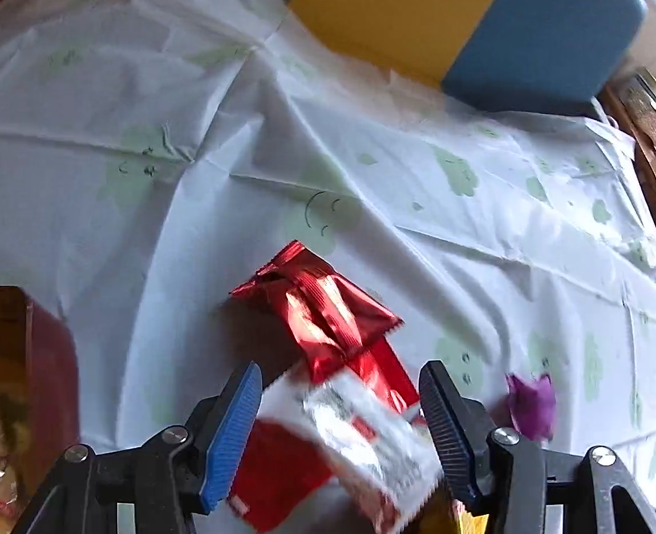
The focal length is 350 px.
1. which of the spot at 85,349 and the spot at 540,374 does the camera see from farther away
the spot at 540,374
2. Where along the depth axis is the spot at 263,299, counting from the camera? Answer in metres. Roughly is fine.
about 0.18m
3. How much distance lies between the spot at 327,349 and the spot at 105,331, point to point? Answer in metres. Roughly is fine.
about 0.11m
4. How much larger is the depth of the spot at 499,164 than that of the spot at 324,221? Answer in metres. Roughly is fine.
about 0.30m
